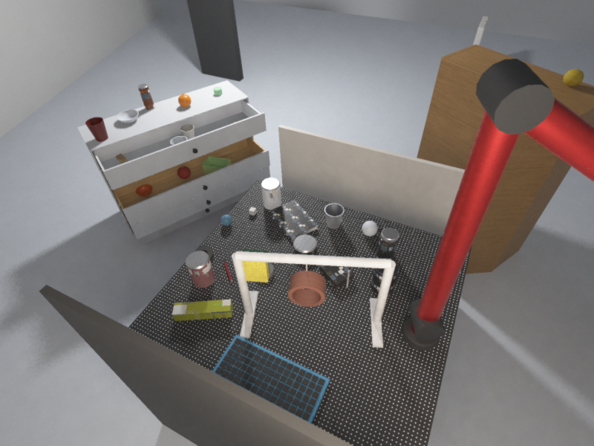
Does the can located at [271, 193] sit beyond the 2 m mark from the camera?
nope
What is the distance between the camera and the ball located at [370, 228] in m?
1.33
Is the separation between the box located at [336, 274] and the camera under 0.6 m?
nope
